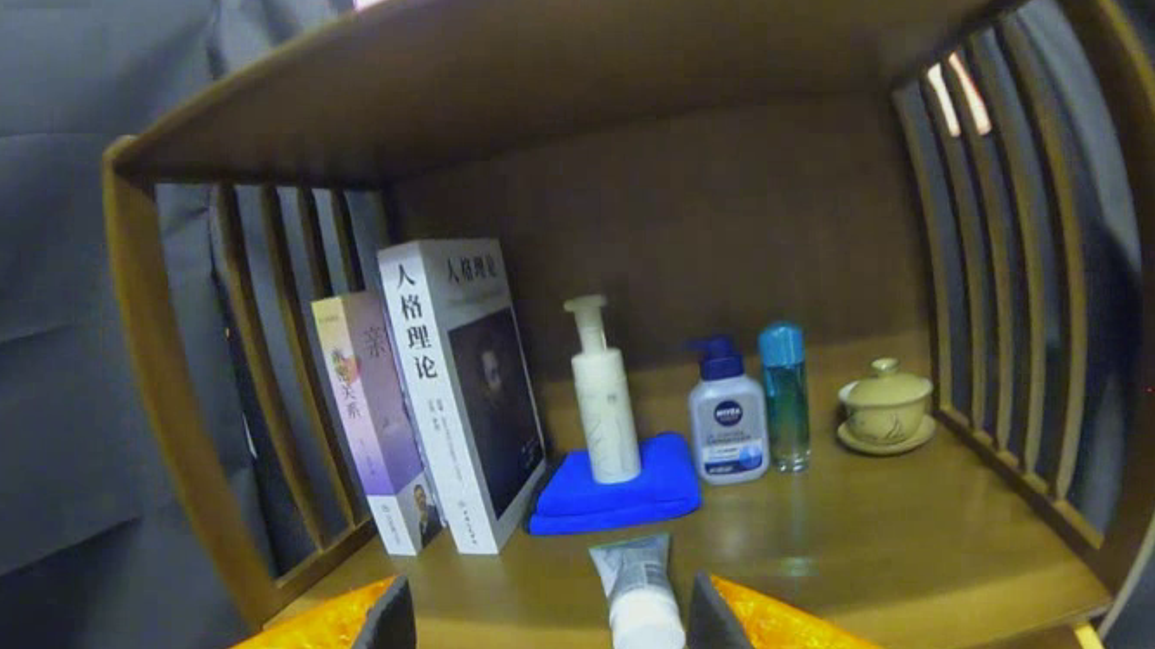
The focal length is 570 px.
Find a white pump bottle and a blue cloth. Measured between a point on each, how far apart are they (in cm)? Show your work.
White pump bottle: pixel (603, 386), depth: about 45.8 cm
Blue cloth: pixel (580, 507), depth: about 42.1 cm
Gap across the image: about 10.7 cm
Depth gap = 45.8 - 42.1 = 3.7 cm
Distance = sqrt(gap across the image^2 + depth gap^2) = sqrt(10.7^2 + 3.7^2) = 11.3 cm
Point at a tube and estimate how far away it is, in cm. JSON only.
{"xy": [634, 559], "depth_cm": 31.9}
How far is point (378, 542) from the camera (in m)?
0.439
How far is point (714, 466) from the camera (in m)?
0.444
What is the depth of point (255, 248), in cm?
39.4
